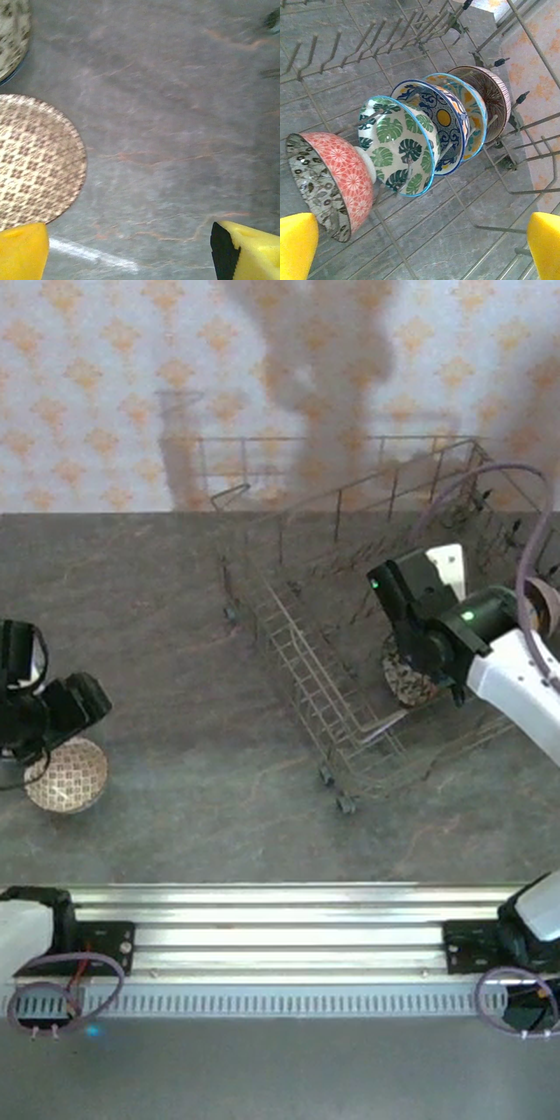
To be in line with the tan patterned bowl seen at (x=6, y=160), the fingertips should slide 121 mm to the left.
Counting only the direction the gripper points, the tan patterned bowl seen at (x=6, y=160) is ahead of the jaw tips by 136 mm.
